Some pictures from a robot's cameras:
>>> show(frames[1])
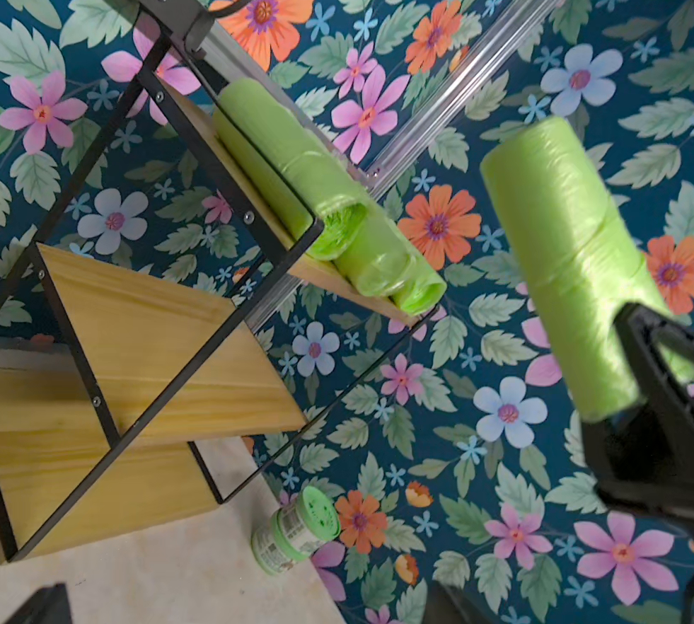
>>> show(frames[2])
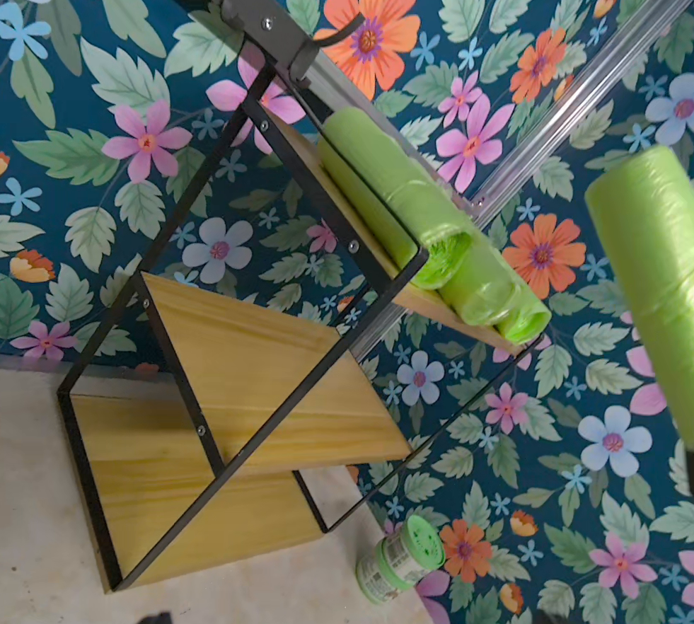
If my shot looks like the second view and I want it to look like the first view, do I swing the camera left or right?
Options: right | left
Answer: right
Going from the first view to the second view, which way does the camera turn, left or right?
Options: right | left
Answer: left
